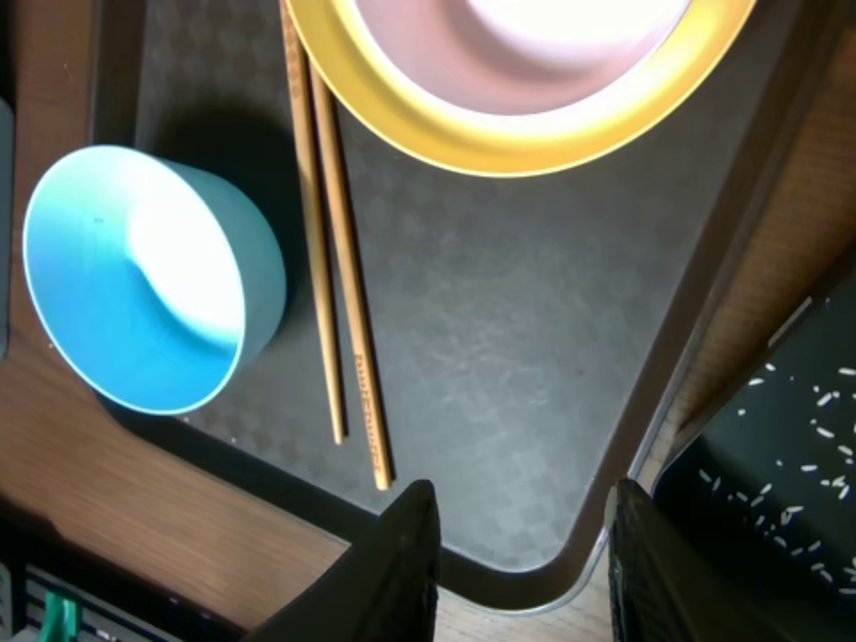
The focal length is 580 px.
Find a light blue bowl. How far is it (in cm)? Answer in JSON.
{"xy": [148, 277], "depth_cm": 30.5}
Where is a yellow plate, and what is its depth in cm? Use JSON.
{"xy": [487, 152], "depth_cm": 23.0}
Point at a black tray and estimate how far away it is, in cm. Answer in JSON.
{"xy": [790, 464], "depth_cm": 24.4}
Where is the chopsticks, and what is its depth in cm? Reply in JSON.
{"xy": [346, 268], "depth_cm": 26.8}
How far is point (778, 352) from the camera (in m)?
0.230
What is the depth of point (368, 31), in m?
0.201
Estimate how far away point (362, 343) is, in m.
0.277
